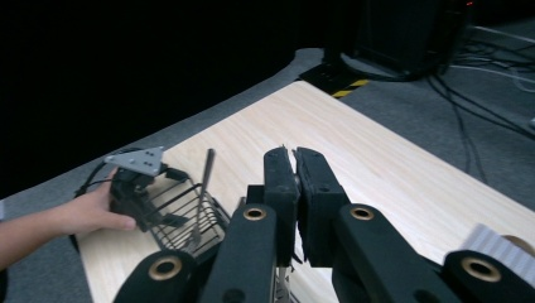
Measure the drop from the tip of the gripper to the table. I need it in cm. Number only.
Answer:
32.5
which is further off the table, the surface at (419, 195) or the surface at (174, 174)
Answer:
surface at (174, 174)
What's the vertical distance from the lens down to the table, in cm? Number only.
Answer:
41.2
